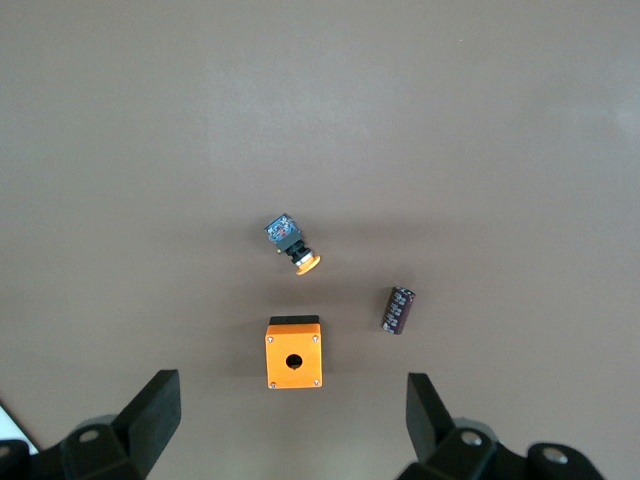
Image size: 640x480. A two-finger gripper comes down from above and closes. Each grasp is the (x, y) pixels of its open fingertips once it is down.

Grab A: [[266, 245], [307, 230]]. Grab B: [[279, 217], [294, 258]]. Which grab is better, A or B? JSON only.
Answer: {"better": "A", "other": "too_narrow"}

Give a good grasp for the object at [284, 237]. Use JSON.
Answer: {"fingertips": [[277, 254], [308, 230]]}

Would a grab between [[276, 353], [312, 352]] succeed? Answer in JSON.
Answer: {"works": false, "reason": "too_narrow"}

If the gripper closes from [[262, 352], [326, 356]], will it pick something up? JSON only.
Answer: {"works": true}

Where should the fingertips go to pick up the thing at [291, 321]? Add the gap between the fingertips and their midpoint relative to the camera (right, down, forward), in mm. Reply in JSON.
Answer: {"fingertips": [[261, 351], [327, 349]], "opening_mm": 90, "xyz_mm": [-38, 150, 532]}

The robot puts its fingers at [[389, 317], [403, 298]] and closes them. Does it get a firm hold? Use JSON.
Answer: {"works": false, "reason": "too_narrow"}

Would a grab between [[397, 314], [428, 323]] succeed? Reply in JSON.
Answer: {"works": false, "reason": "finger_hits_object"}

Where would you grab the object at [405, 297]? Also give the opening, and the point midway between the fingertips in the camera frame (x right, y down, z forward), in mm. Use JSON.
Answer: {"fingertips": [[380, 303], [411, 312]], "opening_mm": 47, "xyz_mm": [105, 95, 552]}

